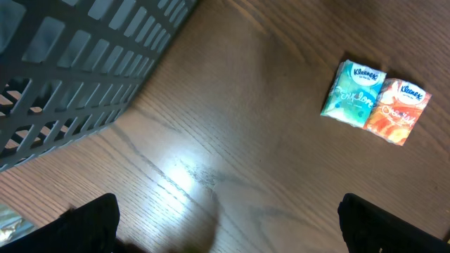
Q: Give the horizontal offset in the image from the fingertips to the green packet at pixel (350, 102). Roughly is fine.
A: Right 16 centimetres
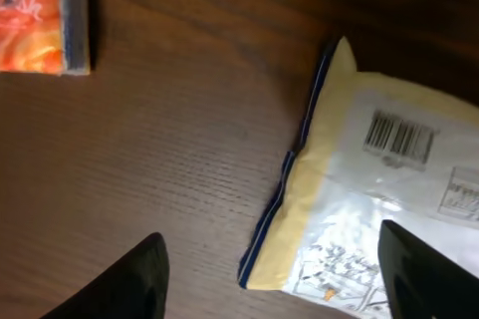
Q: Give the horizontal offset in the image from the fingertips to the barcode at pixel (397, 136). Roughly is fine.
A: Right 6 centimetres
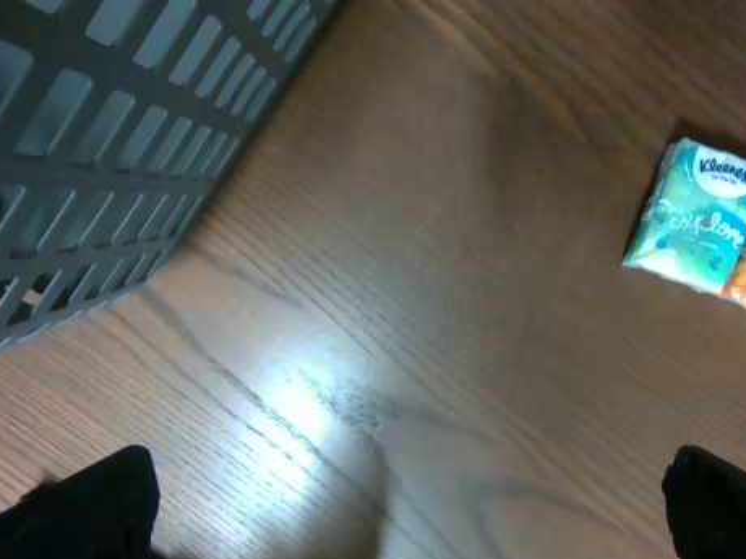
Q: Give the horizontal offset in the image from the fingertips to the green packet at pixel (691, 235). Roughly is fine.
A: Right 15 centimetres
